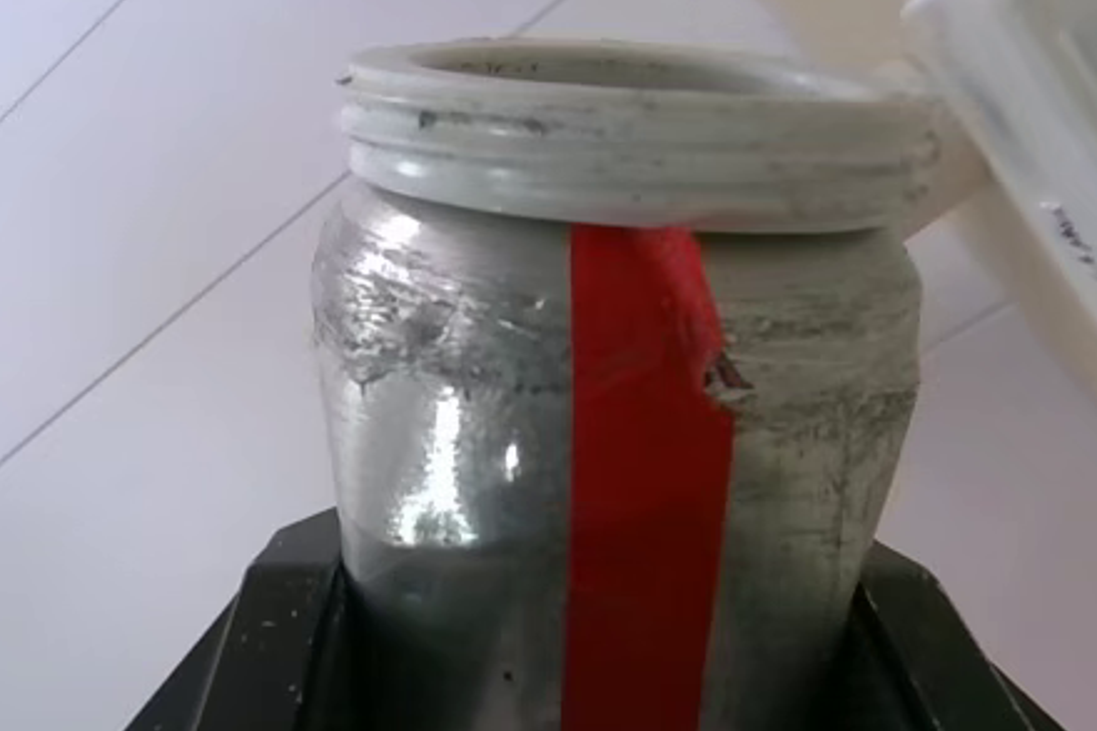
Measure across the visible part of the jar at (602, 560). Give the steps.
True size: about 3.8 cm
Edges: (345, 540), (855, 580)
Size in pixels = sqrt((855 - 345)^2 + (580 - 540)^2) = 512 px
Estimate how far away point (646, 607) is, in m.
0.066
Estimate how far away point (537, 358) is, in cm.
6.1
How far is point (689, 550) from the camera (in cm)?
6.4
